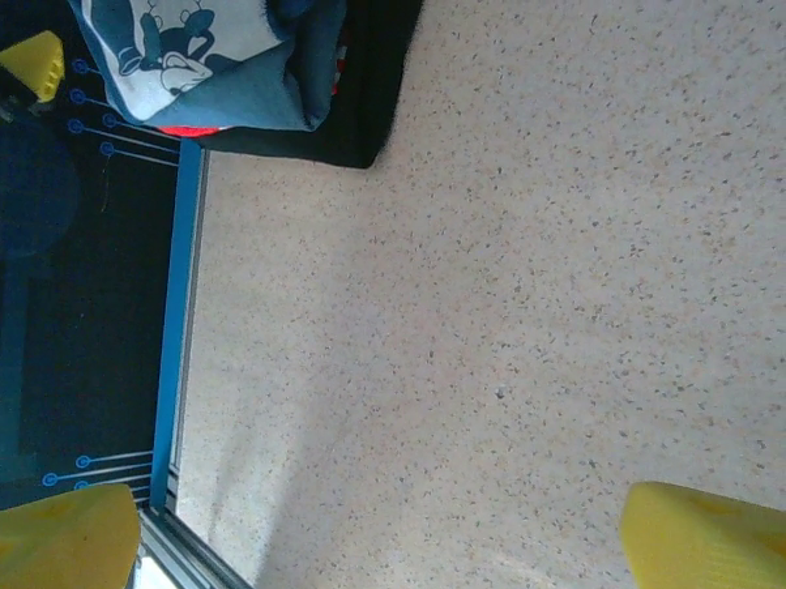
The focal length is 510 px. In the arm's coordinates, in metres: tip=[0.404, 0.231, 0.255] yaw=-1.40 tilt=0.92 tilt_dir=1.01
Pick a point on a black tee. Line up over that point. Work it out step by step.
Black tee: pixel (368, 105)
Going straight down, the gripper lands at: (701, 415)
Error right in the image ≈ -0.210 m
Error up in the image ≈ 0.238 m
Image right, in the arm's axes = (cos(yaw), sin(yaw)) = (cos(-1.40), sin(-1.40)) = (0.170, -0.985)
Image up, in the arm's axes = (-sin(yaw), cos(yaw)) = (0.985, 0.170)
Move = error right * image right + error up * image up = -0.210 * (0.170, -0.985) + 0.238 * (0.985, 0.170) = (0.199, 0.247) m
Target = tip + move = (0.404, 0.231) + (0.199, 0.247) = (0.603, 0.478) m
Distance to move = sqrt(0.199^2 + 0.247^2) = 0.317 m
Already lined up (within 0.02 m)? 0.317 >= 0.02, so no
